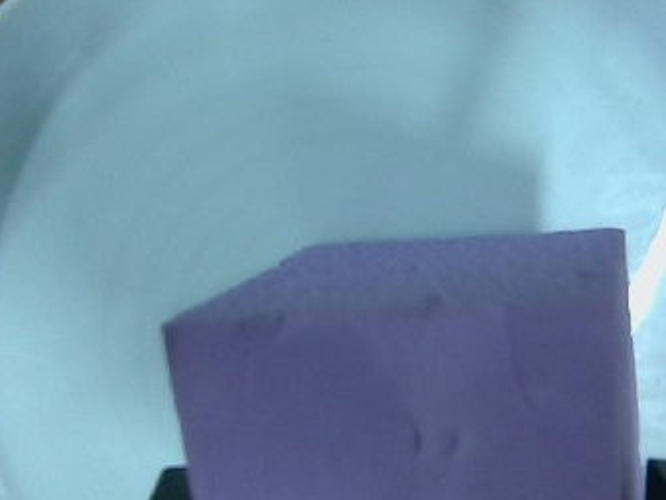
Q: I need to know if the purple block at pixel <420, 457> is closer than 7.8 cm to the camera.
A: no
Q: How far off is the pale blue plate at pixel <75, 288> from the purple block at pixel <420, 457>?
A: I'd say 9.4 cm.
Q: depth check: the spot at <58, 274> vs the spot at <586, 343>, which is farther
A: I'd go with the spot at <58, 274>.
Q: Find the distance between the pale blue plate at pixel <75, 288> and the camera.
A: 19.3 cm from the camera.
